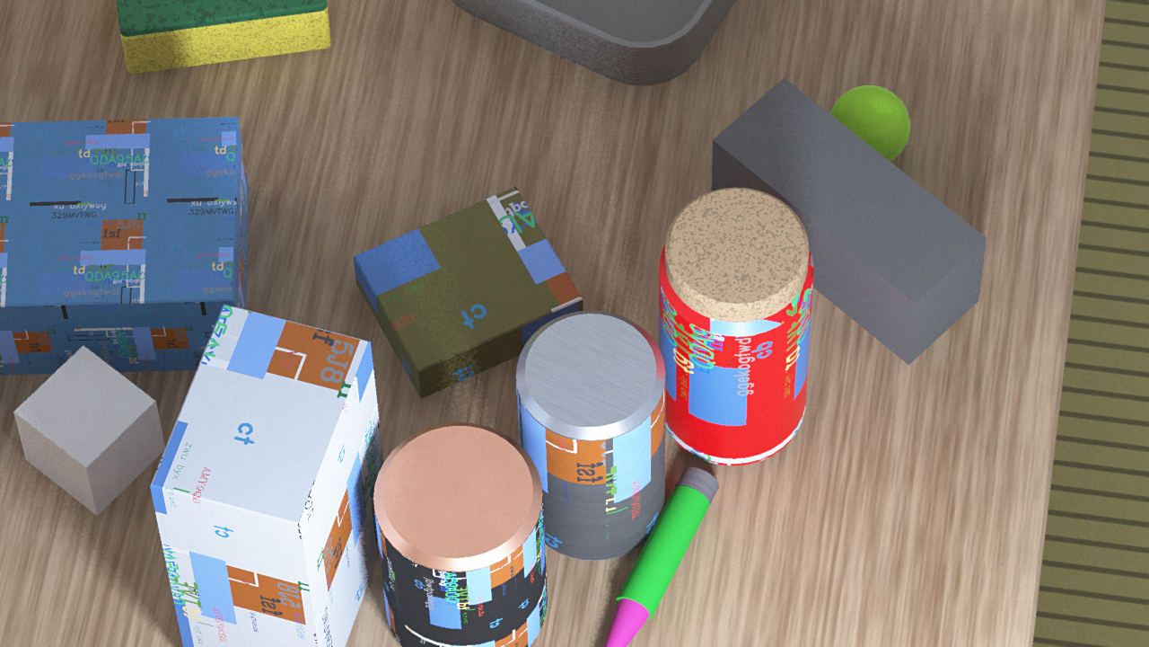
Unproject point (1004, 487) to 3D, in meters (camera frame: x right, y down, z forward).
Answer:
(0.200, 0.076, 2.016)

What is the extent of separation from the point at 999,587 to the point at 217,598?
1.186 feet

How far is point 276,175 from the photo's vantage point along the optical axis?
211.0 cm

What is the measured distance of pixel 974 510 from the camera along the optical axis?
6.593 feet

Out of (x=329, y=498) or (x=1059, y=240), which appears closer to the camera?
(x=329, y=498)

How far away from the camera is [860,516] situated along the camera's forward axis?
6.591 feet

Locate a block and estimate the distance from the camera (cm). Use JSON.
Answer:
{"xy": [856, 219], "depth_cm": 202.5}

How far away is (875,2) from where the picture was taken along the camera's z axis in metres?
2.157

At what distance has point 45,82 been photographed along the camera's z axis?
214.0 cm

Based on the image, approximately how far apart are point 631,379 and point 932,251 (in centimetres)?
18.7

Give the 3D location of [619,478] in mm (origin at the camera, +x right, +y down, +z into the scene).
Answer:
(20, 69, 1932)

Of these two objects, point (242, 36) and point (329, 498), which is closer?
point (329, 498)

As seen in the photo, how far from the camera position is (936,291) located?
2013mm

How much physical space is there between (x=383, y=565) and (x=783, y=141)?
294mm

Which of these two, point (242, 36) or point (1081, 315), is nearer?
point (242, 36)

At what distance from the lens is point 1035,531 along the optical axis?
2003mm

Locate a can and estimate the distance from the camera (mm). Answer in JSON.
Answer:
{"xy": [594, 431], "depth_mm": 1896}

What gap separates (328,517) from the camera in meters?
1.872

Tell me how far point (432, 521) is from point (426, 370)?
0.153 m
